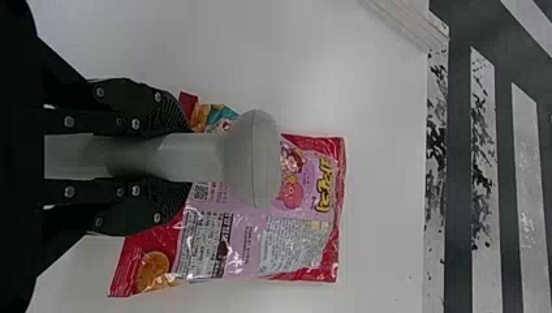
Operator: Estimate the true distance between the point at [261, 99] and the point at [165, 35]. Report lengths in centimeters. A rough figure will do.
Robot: 12 centimetres
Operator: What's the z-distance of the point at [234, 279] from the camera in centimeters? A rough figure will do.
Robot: 30 centimetres
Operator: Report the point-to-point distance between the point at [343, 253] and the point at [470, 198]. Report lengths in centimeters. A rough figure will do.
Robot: 207 centimetres
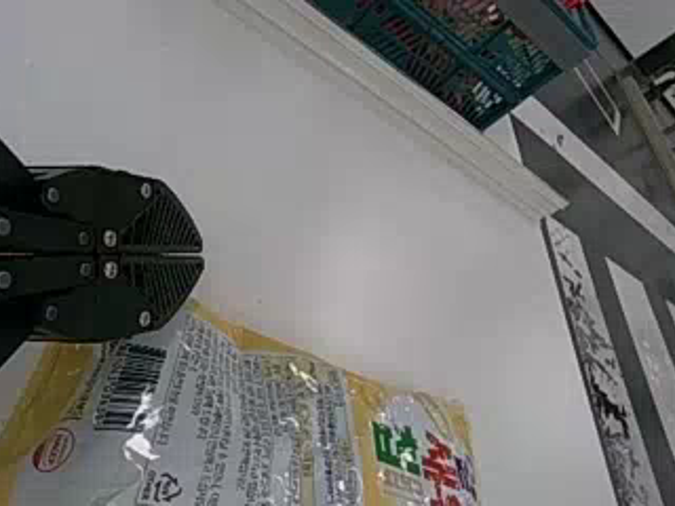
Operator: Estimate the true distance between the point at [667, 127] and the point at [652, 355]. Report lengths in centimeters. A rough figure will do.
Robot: 606 centimetres
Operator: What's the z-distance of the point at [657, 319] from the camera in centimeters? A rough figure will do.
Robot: 317 centimetres
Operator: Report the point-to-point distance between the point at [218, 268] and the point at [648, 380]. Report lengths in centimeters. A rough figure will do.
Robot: 307 centimetres
